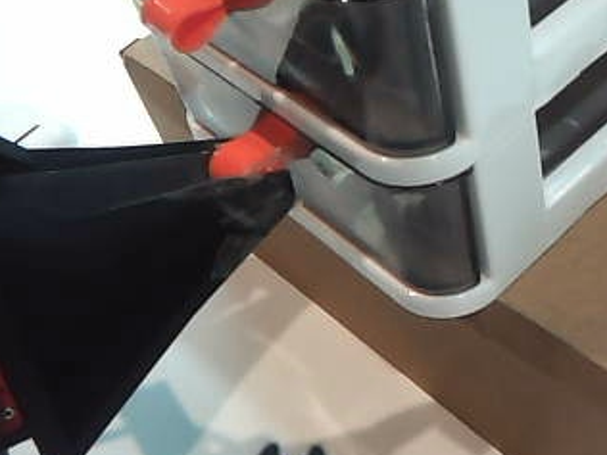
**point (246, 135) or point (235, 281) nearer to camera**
point (246, 135)

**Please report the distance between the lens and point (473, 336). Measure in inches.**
around 9.6 in

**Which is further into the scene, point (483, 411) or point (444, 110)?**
point (483, 411)

